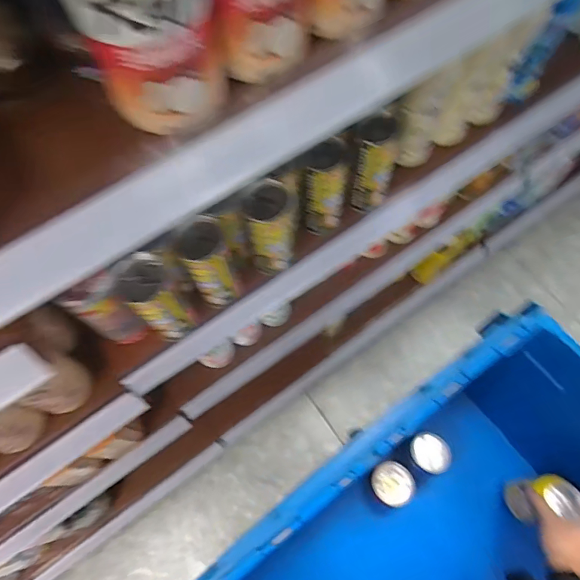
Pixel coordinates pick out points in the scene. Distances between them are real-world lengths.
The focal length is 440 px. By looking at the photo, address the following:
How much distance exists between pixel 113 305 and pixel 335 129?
27.3 cm

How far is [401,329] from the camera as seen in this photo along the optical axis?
1267mm

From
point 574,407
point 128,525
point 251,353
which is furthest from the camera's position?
point 128,525

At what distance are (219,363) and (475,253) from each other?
800 millimetres

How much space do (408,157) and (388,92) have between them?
0.29 meters

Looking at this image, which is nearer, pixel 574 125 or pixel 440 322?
pixel 574 125

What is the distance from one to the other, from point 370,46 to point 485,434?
0.68 meters

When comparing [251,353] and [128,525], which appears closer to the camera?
[251,353]

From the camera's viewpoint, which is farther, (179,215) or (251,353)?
(251,353)

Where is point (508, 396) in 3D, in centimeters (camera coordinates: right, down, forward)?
(33.8, 16.5, 68.8)

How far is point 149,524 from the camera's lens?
110.0cm

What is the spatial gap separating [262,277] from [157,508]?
0.83 meters

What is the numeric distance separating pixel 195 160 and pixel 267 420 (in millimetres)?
978

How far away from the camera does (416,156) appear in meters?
0.62

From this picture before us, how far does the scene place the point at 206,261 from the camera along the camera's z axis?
45.1 cm

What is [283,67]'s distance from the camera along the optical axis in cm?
29.9

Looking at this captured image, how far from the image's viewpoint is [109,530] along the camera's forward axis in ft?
3.51

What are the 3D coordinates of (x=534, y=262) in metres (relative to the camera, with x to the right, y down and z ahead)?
(0.751, -0.084, 1.369)

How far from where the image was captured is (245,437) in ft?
3.72

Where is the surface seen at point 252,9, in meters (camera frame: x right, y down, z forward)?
(-0.022, -0.158, 0.248)

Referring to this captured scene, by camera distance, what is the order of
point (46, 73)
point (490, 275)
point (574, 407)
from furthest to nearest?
point (490, 275), point (574, 407), point (46, 73)

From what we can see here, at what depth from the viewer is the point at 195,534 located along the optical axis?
112.0 centimetres

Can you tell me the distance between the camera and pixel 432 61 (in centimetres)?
36.2
